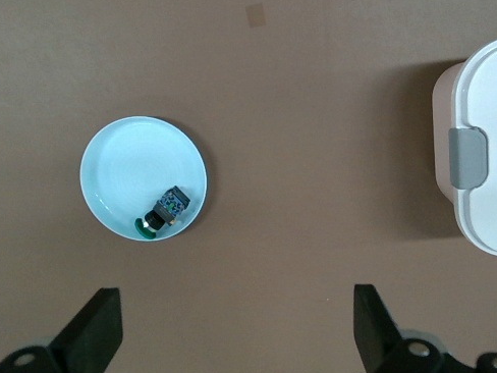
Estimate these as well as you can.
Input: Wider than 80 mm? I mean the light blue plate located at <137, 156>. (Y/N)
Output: Y
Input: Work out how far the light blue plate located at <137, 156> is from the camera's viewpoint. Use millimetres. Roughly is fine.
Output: 577 mm
